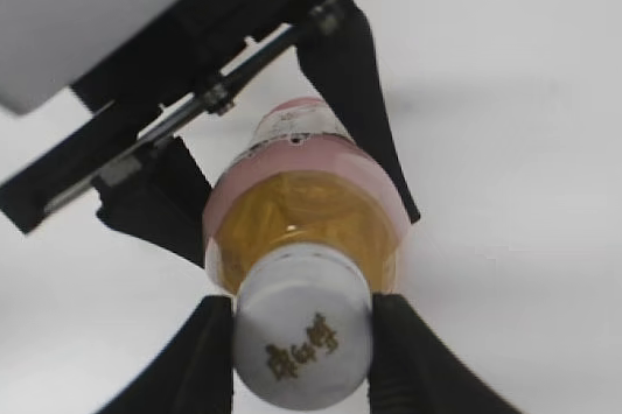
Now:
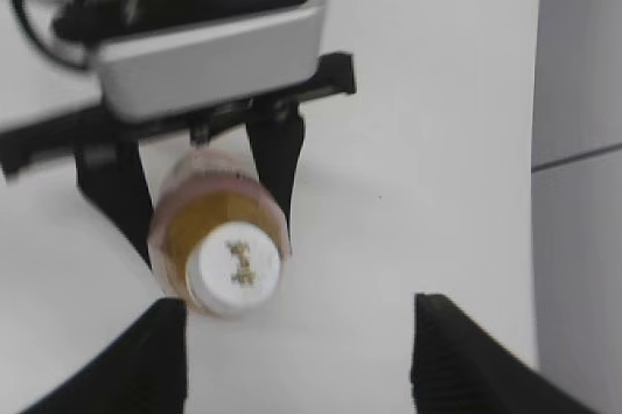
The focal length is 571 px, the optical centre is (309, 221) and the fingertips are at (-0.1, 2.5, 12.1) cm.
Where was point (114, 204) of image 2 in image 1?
[159, 227]
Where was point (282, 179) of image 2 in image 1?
[366, 114]
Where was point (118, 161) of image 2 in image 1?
[146, 170]
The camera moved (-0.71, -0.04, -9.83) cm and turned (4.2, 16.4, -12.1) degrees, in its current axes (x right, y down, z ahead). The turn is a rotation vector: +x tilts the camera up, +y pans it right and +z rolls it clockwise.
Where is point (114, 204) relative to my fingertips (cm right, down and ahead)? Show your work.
In image 1: (159, 227)
Lens distortion: small
Without the rotation = (159, 227) rotated by (-4.2, -16.4, 12.1) degrees = (-37, 218)
Shift in x = -37 - 114 = -151 px
Pixels from centre = -37 - 309 = -346 px
Depth = (focal length * move right - pixels from centre * move ahead) / shift = (571 * (-0.71) - (-346) * (-9.83)) / (-151) = (-405.41 - 3401.18) / (-151) = -3806.59 / (-151) = 25.2 cm
Right of the camera = (x - centre x) * depth / focal length = (114 - 309) * 25.2 / 571 = -8.6 cm
Down from the camera = (y - centre y) * depth / focal length = (204 - 221) * 25.2 / 571 = -0.8 cm
Offset = (right, down, depth) - fingertips = (-8.6, -0.8, 25.2) - (-0.1, 2.5, 12.1) = (-8.5, -3.3, 13.1) cm
Between the fingers? no
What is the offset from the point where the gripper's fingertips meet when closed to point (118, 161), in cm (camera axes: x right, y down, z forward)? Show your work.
In image 1: (146, 170)
Lens distortion: small
Without the rotation = (146, 170) rotated by (-4.2, -16.4, 12.1) degrees = (-37, 152)
Shift in x = -37 - 118 = -155 px
Pixels from centre = -37 - 309 = -346 px
Depth = (focal length * move right - pixels from centre * move ahead) / shift = (571 * (-0.71) - (-346) * (-9.83)) / (-155) = (-405.41 - 3401.18) / (-155) = -3806.59 / (-155) = 24.6 cm
Right of the camera = (x - centre x) * depth / focal length = (118 - 309) * 24.6 / 571 = -8.2 cm
Down from the camera = (y - centre y) * depth / focal length = (161 - 221) * 24.6 / 571 = -2.6 cm
Offset = (right, down, depth) - fingertips = (-8.2, -2.6, 24.6) - (-0.1, 2.5, 12.1) = (-8.1, -5.1, 12.5) cm
Between the fingers? no
